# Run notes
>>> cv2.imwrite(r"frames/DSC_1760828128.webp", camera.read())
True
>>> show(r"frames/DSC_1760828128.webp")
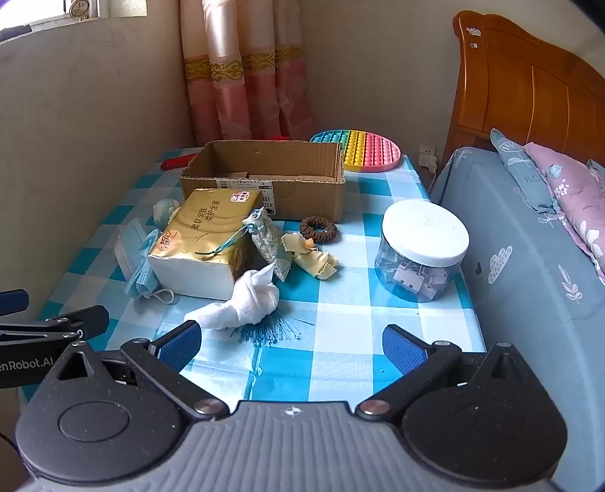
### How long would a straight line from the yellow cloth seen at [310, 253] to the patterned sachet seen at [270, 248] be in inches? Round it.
2

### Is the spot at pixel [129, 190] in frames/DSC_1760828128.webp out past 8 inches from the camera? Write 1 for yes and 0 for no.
1

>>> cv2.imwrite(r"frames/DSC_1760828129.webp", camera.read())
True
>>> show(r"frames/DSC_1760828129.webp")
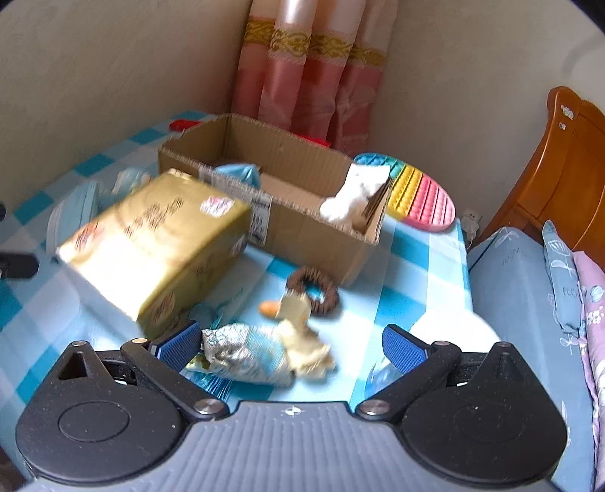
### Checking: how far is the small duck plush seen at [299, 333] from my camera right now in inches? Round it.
7

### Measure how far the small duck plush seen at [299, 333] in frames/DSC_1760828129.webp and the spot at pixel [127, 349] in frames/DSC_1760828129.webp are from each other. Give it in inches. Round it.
5

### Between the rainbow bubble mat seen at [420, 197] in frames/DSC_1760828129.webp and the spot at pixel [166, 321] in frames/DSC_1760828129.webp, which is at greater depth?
rainbow bubble mat seen at [420, 197] in frames/DSC_1760828129.webp

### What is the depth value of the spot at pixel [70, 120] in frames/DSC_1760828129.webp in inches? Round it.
10

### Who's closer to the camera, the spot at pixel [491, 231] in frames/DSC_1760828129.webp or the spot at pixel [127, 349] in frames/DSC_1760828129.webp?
spot at pixel [127, 349] in frames/DSC_1760828129.webp

